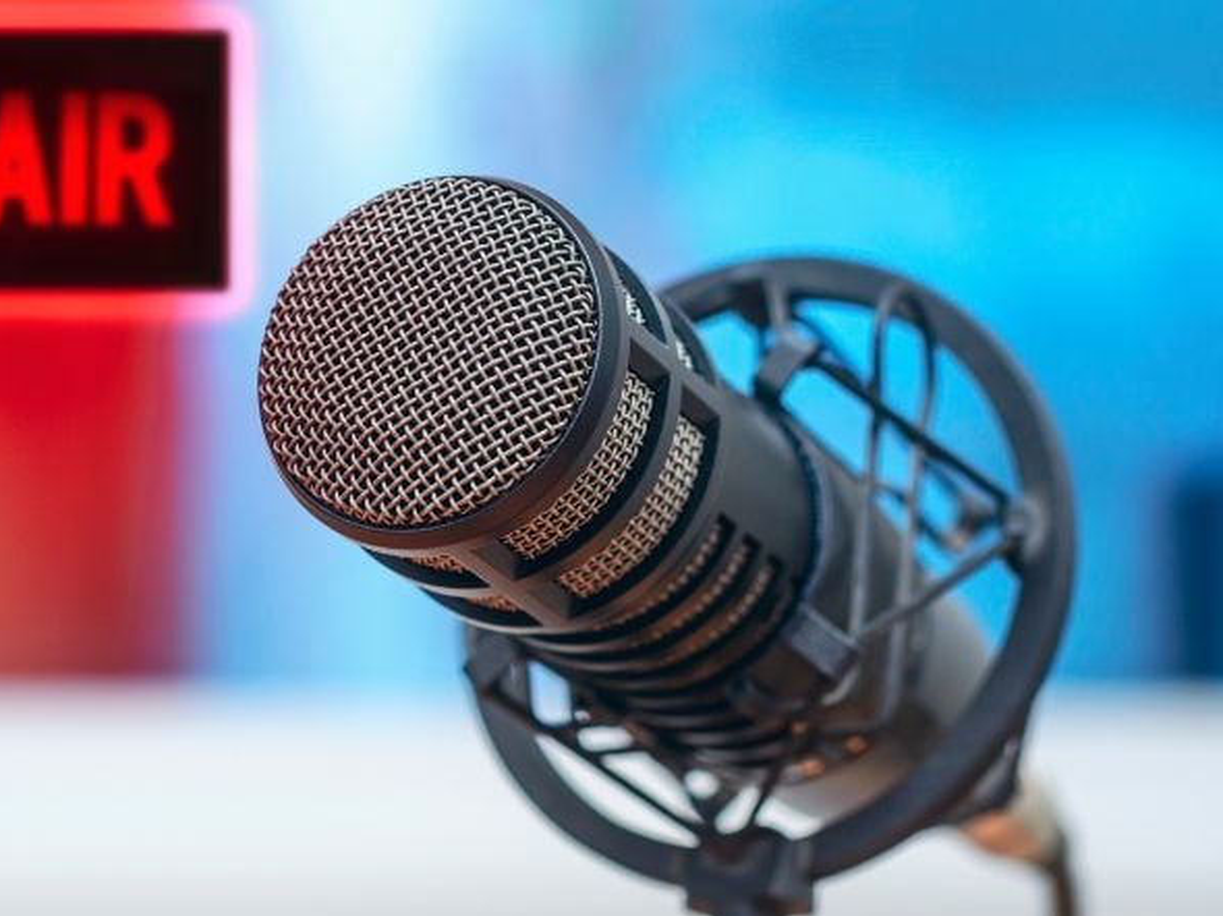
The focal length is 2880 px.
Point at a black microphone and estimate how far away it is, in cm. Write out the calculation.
Position in the image: (602, 488)
Opposite edges: (303, 258), (925, 749)
Size in the image = sqrt((925 - 303)^2 + (749 - 258)^2) = 792 px
True size: about 13.1 cm
Distance from the camera = focal length * true size / size in the image = 2880 * 13.1 / 792 = 47.6 cm
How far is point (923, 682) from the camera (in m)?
0.607
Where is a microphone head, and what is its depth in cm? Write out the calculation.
Position in the image: (428, 351)
Opposite edges: (307, 496), (552, 214)
Size in the image = sqrt((552 - 307)^2 + (496 - 214)^2) = 374 px
True size: about 5.9 cm
Distance from the camera = focal length * true size / size in the image = 2880 * 5.9 / 374 = 45.4 cm
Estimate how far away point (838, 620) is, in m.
0.557
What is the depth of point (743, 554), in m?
0.525
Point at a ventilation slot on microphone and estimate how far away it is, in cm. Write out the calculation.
Position in the image: (591, 477)
Opposite edges: (529, 558), (651, 390)
Size in the image = sqrt((651 - 529)^2 + (558 - 390)^2) = 208 px
True size: about 3.4 cm
Distance from the camera = focal length * true size / size in the image = 2880 * 3.4 / 208 = 47.1 cm
